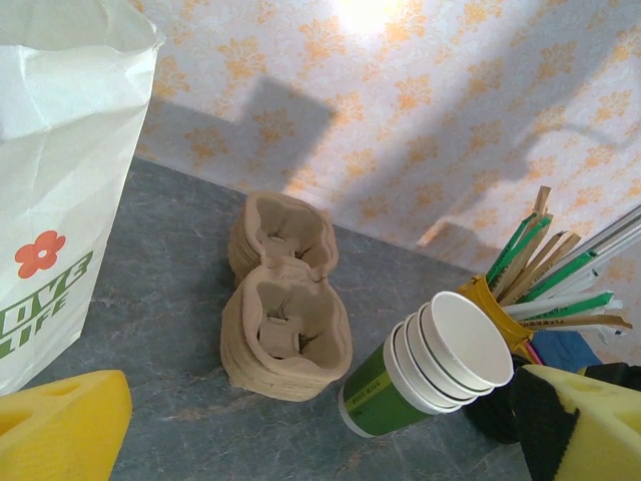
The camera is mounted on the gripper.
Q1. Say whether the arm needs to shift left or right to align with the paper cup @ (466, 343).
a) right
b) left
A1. a

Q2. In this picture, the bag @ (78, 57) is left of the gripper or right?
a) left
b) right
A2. a

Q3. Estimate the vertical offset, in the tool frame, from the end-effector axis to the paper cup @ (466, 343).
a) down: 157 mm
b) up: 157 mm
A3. a

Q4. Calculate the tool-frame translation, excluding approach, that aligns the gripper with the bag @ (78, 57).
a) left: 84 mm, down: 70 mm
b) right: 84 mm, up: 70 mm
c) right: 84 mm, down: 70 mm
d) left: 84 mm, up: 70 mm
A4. d

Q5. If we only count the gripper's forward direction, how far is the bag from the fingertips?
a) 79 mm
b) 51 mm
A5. a

